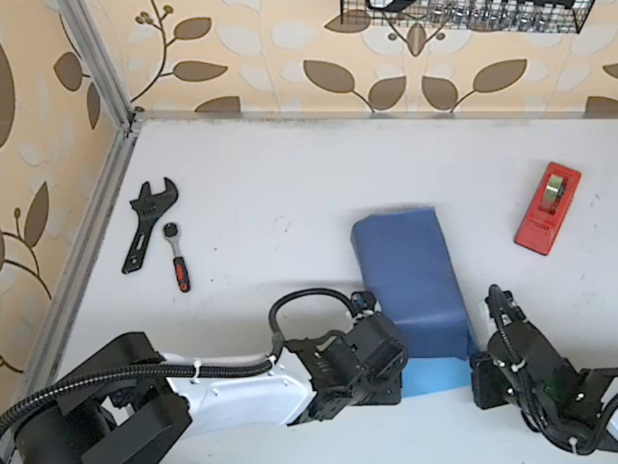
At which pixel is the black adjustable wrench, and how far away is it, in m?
(147, 206), 1.073 m
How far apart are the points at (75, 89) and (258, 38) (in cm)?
34.4
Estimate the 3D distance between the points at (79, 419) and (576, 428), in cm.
48.5
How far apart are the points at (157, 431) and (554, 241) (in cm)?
74.1
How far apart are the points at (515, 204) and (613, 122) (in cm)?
31.5
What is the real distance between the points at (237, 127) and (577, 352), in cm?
75.4
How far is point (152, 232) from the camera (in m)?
1.05
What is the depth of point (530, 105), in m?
1.25
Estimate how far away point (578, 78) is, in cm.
119.8
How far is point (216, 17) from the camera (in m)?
1.09
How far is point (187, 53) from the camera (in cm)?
114.7
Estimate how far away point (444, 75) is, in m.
1.18
